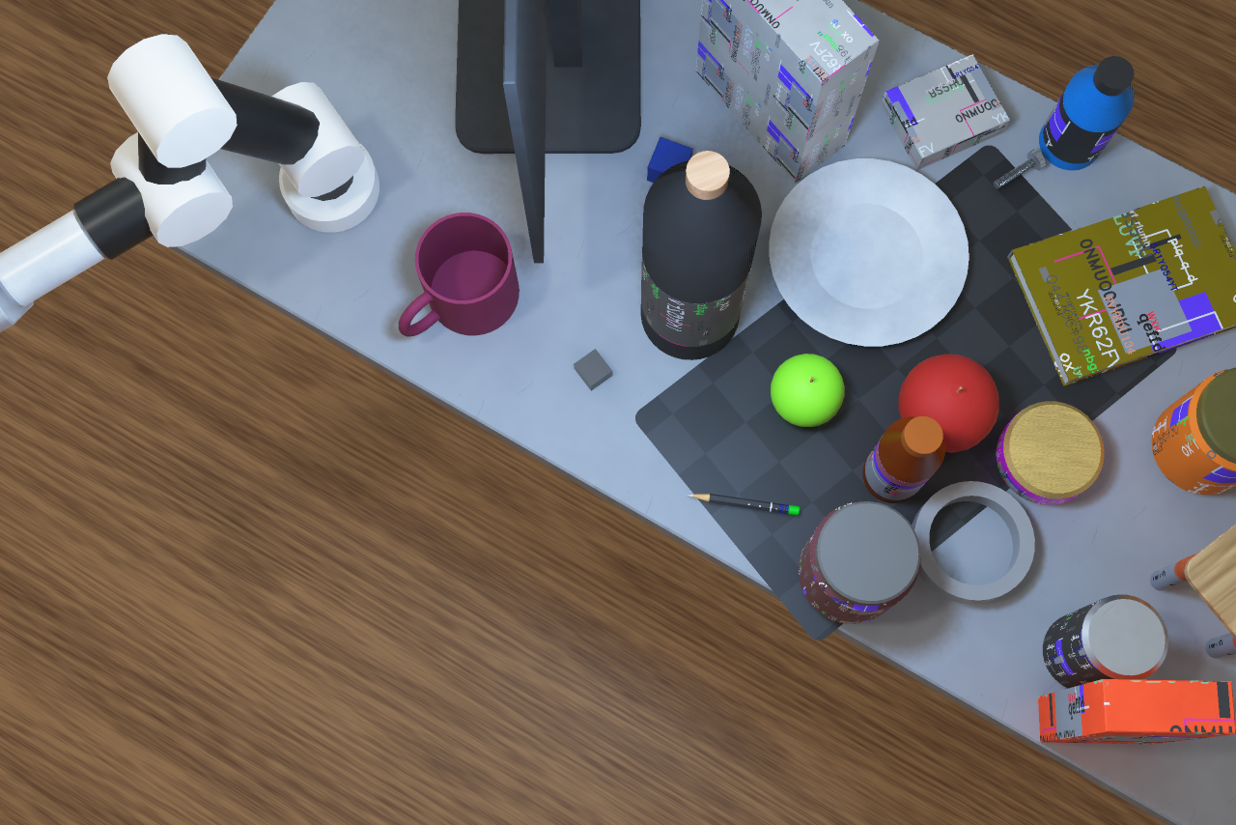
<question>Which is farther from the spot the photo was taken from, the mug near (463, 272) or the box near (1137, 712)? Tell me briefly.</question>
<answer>My answer is the mug.</answer>
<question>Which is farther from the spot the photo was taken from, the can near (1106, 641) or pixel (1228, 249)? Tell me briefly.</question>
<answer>My answer is pixel (1228, 249).</answer>
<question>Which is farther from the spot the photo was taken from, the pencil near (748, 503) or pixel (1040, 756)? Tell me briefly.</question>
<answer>My answer is pixel (1040, 756).</answer>
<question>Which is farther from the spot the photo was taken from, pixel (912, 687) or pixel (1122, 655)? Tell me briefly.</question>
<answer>My answer is pixel (912, 687).</answer>
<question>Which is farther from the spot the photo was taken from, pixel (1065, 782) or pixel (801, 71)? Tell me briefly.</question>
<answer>My answer is pixel (1065, 782).</answer>
